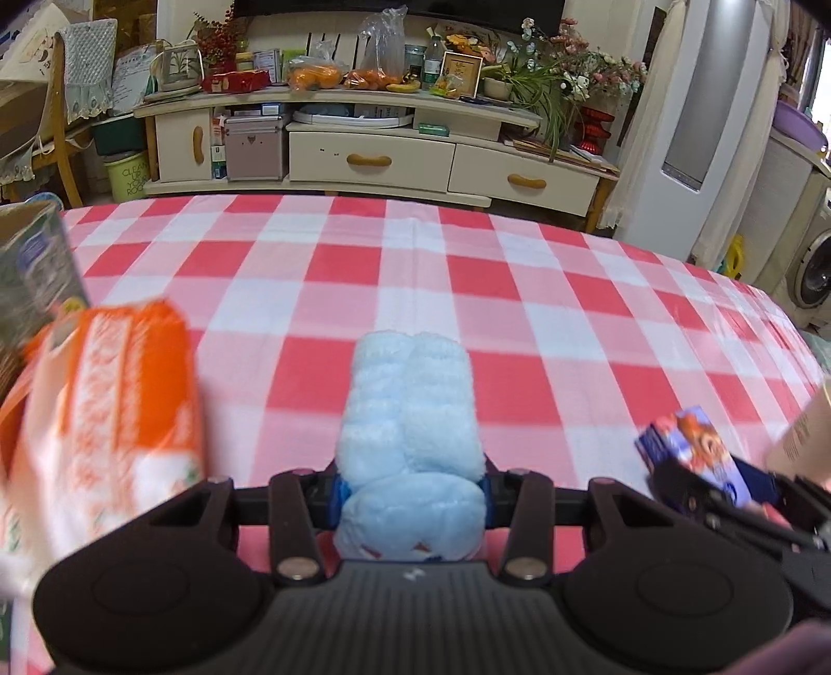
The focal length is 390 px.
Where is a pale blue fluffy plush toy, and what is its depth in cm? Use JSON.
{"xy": [411, 458], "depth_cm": 9.7}
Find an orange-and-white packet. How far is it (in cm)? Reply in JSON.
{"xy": [110, 422], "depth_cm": 9.4}
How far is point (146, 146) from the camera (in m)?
0.990
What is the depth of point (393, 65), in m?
0.922
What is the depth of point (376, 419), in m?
0.103
